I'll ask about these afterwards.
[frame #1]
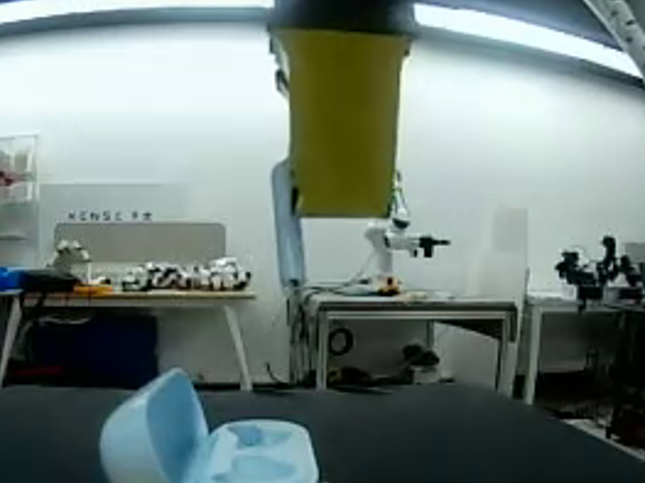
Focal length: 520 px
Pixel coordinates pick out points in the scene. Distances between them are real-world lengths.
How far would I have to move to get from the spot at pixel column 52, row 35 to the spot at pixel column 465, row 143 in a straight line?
286 centimetres.
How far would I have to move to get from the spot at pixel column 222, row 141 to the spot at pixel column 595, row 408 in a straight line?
304 centimetres.
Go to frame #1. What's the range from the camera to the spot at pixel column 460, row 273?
325 centimetres.
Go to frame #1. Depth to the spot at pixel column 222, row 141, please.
308 centimetres.
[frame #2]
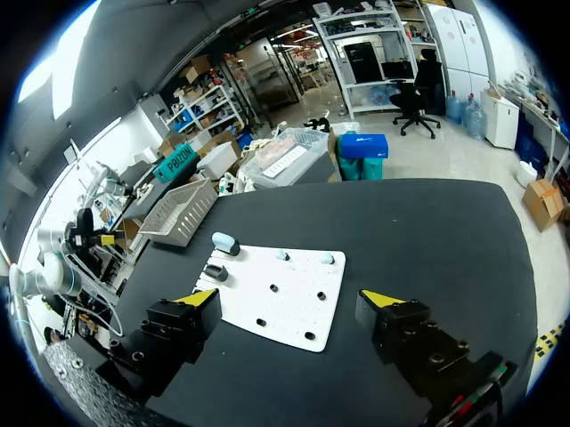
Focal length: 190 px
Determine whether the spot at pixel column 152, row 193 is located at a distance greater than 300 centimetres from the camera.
No.
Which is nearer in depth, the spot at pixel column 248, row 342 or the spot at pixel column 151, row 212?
The spot at pixel column 248, row 342.
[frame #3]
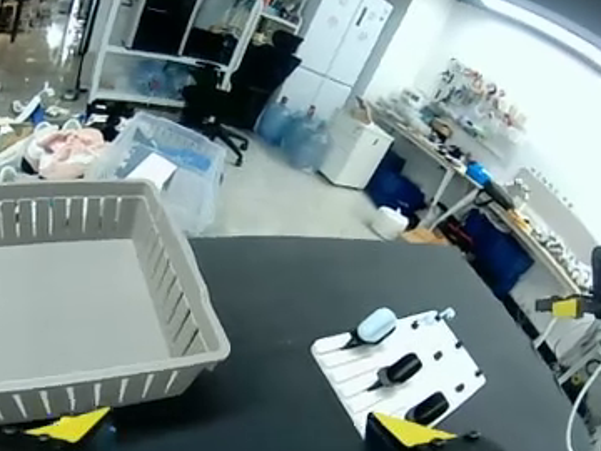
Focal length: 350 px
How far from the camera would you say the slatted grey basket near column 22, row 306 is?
25 centimetres.
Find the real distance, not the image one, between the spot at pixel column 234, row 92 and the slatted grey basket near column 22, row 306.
282 centimetres.
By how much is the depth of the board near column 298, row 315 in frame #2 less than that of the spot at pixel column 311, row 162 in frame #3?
286 centimetres.
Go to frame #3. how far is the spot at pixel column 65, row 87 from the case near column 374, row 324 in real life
356 centimetres.
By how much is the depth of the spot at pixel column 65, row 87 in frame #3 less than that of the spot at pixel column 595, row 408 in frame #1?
42 centimetres.
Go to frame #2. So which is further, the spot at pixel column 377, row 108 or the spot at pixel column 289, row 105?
The spot at pixel column 289, row 105.
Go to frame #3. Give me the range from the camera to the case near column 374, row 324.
39 centimetres.
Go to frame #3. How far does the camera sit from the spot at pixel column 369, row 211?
305 centimetres.
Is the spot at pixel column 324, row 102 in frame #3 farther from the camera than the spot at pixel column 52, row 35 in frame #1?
Yes.
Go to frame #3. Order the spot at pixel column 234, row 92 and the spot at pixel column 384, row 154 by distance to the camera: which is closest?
The spot at pixel column 234, row 92.
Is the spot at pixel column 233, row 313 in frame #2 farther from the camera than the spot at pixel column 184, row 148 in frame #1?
No.
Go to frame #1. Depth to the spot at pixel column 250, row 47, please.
318 centimetres.
